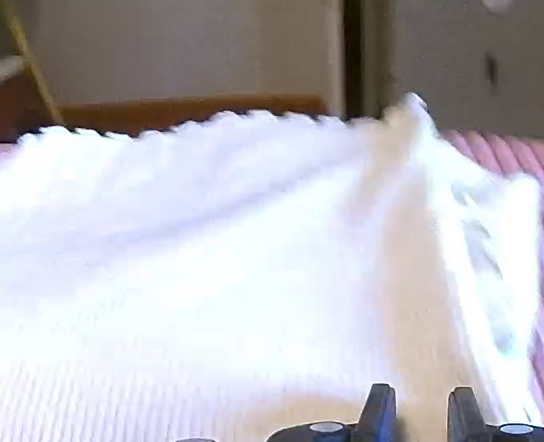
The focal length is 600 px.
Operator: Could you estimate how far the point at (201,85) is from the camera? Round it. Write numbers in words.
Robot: one hundred eighty centimetres
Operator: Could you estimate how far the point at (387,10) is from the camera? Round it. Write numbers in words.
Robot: one hundred twenty-six centimetres
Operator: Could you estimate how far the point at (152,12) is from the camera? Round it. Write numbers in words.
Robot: one hundred seventy-two centimetres
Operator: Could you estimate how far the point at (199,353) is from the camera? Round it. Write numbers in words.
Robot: nineteen centimetres
